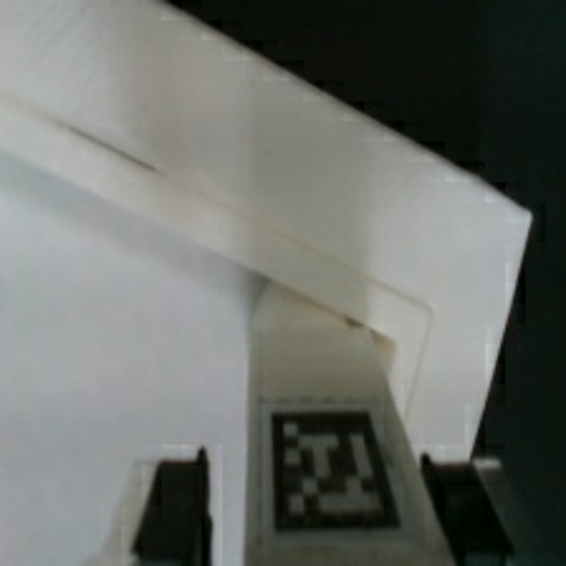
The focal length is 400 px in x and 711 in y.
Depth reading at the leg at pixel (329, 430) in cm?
7.1 centimetres
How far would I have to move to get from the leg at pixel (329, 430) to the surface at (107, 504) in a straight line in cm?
10.1 centimetres
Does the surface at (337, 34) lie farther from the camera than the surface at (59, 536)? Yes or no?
no
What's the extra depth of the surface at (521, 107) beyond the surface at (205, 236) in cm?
2.7 centimetres
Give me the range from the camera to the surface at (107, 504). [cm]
13.8 centimetres
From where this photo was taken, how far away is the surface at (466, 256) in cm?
10.2 centimetres
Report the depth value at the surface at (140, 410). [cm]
13.3 centimetres
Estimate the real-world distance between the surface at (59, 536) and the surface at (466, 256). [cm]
14.1 centimetres
